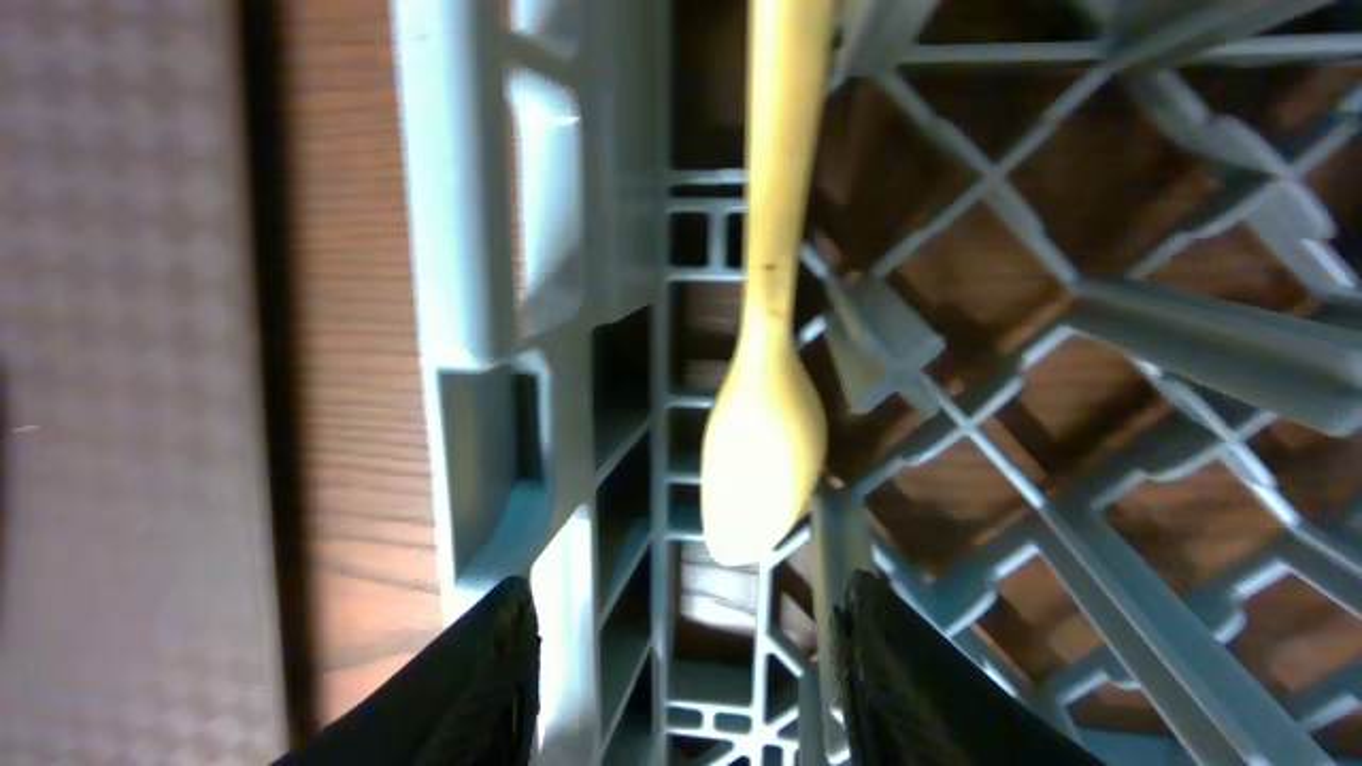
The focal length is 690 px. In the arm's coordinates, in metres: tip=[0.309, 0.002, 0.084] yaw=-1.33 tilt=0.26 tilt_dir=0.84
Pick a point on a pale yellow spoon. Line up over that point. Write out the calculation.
Pale yellow spoon: at (762, 450)
Going straight down, the gripper lands at: (718, 474)
Error right in the image ≈ 0.010 m
Error up in the image ≈ 0.007 m
Image right, in the arm's axes = (cos(yaw), sin(yaw)) = (cos(-1.33), sin(-1.33)) = (0.238, -0.971)
Image up, in the arm's axes = (-sin(yaw), cos(yaw)) = (0.971, 0.238)
Move = error right · image right + error up · image up = 0.010 · (0.238, -0.971) + 0.007 · (0.971, 0.238) = (0.009, -0.008) m
Target = tip + move = (0.309, 0.002) + (0.009, -0.008) = (0.318, -0.006) m
Length of the move = √(0.009² + (-0.008)²) = 0.012 m
Already lined up (within 0.02 m)? 0.012 < 0.02, so yes
